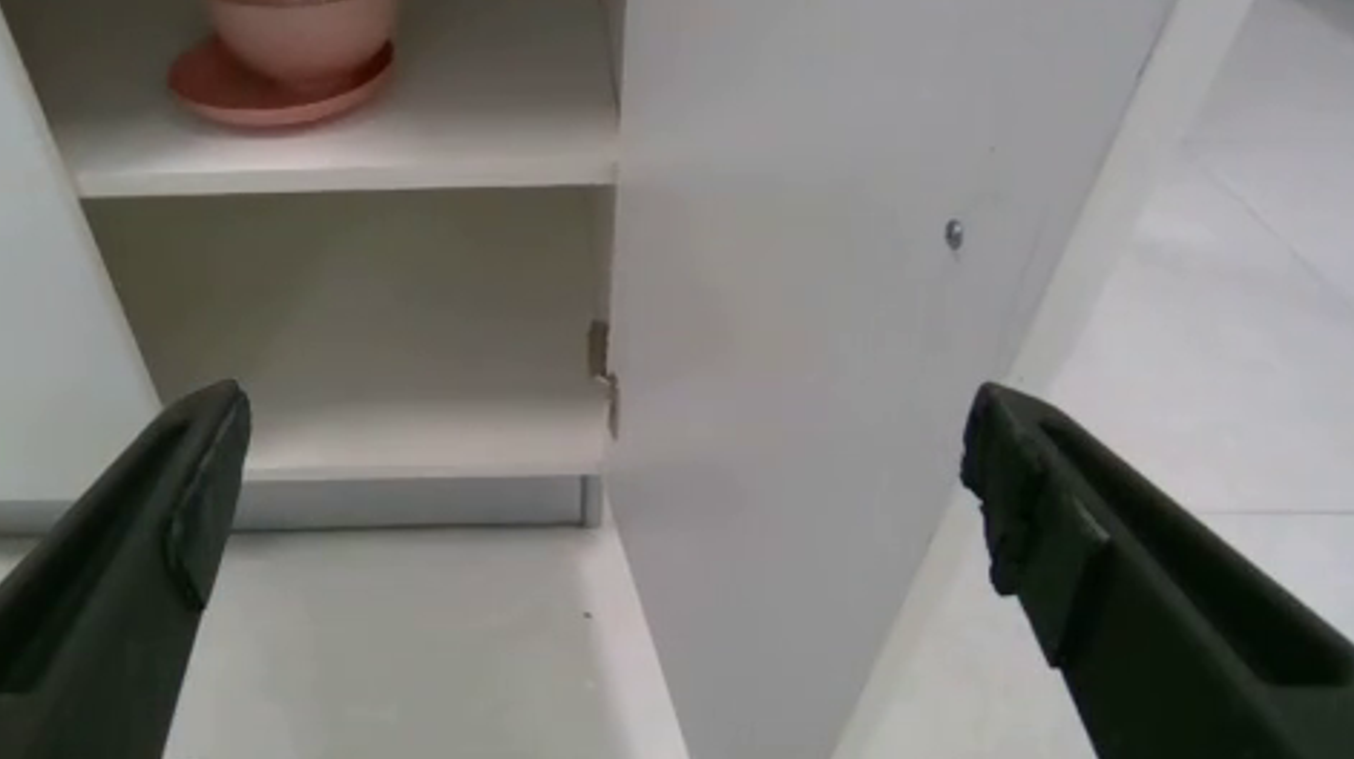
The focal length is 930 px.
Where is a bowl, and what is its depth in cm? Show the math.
Pixel: (306, 35)
Endpoints: (211, 12), (395, 12)
Apparent size = 395 - 211 = 184 px
True size ≈ 12.8 cm
Distance from the camera = focal length · true size / apparent size = 930 · 12.8 / 184 = 64.7 cm
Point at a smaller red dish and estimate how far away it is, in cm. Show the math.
Pixel: (222, 90)
Endpoints: (170, 81), (380, 88)
Apparent size = √((380 - 170)² + (88 - 81)²) = 210 px
True size ≈ 16.0 cm
Distance from the camera = focal length · true size / apparent size = 930 · 16.0 / 210 = 70.9 cm
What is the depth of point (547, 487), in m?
0.907
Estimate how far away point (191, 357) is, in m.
0.907
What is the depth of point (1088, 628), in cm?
9.5
